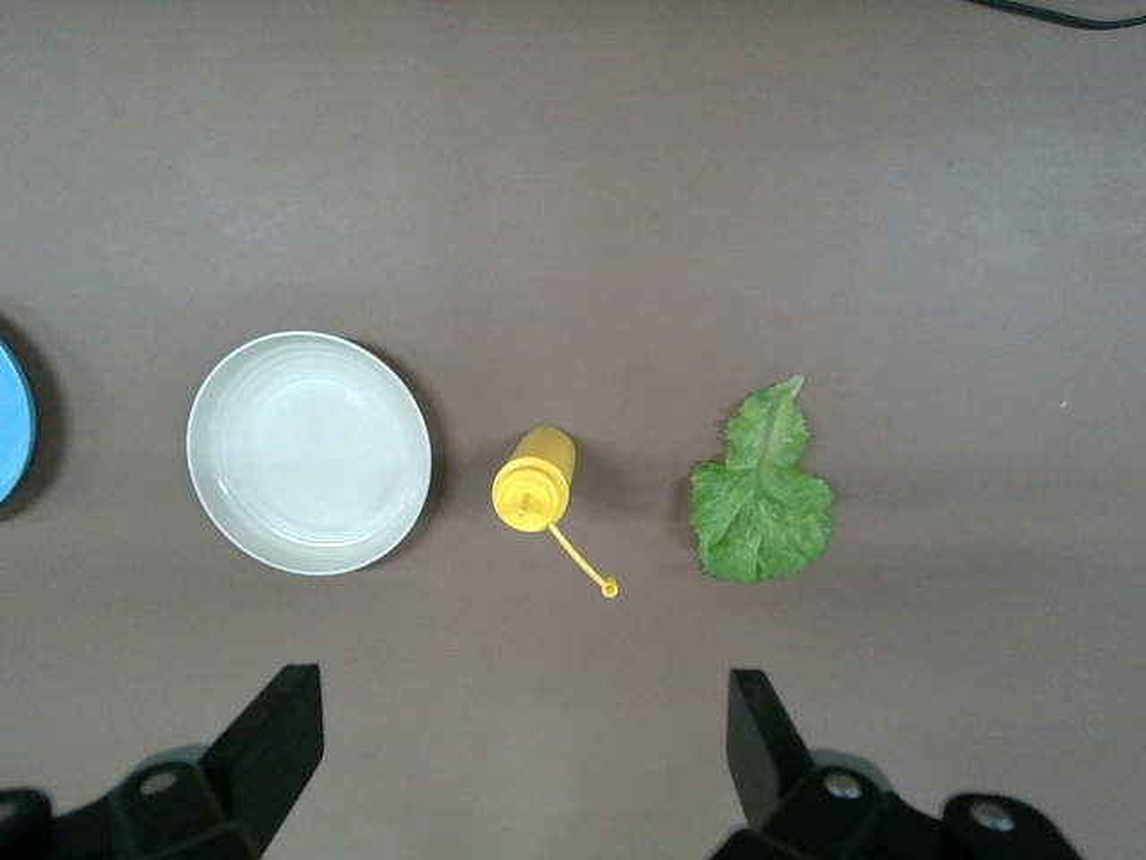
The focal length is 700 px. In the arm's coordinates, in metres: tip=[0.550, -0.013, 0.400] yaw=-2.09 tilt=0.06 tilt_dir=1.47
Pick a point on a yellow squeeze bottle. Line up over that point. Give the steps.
Yellow squeeze bottle: at (534, 482)
Where the gripper would land: (585, 437)
Offset right in the picture ≈ -0.026 m
Offset up in the picture ≈ -0.005 m
Picture right, in the arm's axes = (cos(yaw), sin(yaw)) = (cos(-2.09), sin(-2.09)) = (-0.496, -0.868)
Picture up, in the arm's axes = (-sin(yaw), cos(yaw)) = (0.868, -0.496)
Move = offset right · picture right + offset up · picture up = -0.026 · (-0.496, -0.868) + (-0.005) · (0.868, -0.496) = (0.009, 0.025) m
New position = tip + move = (0.550, -0.013) + (0.009, 0.025) = (0.559, 0.012) m
Length of the move = √(0.009² + 0.025²) = 0.027 m
Already lined up (within 0.02 m)? 0.027 ≥ 0.02, so no
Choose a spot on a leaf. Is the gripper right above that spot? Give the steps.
Leaf: at (761, 520)
Where the gripper would land: (585, 437)
Offset right in the picture ≈ 0.139 m
Offset up in the picture ≈ -0.064 m
Picture right, in the arm's axes = (cos(yaw), sin(yaw)) = (cos(-2.09), sin(-2.09)) = (-0.496, -0.868)
Picture up, in the arm's axes = (-sin(yaw), cos(yaw)) = (0.868, -0.496)
Move = offset right · picture right + offset up · picture up = 0.139 · (-0.496, -0.868) + (-0.064) · (0.868, -0.496) = (-0.124, -0.089) m
New position = tip + move = (0.550, -0.013) + (-0.124, -0.089) = (0.426, -0.102) m
Length of the move = √((-0.124)² + (-0.089)²) = 0.153 m
Lined up (within 0.02 m)? 0.153 ≥ 0.02, so no
